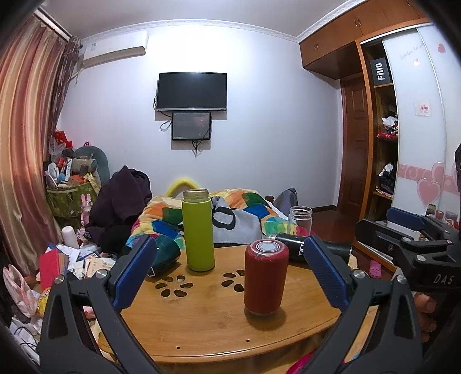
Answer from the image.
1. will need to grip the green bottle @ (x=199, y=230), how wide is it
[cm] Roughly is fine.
About 6 centimetres, judging by the image.
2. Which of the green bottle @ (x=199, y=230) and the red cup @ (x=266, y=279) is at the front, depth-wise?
The closer one is the red cup.
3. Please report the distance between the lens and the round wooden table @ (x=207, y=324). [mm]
208 millimetres or so.
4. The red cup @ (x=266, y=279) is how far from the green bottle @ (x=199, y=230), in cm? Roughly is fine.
Best guess: 18 centimetres.
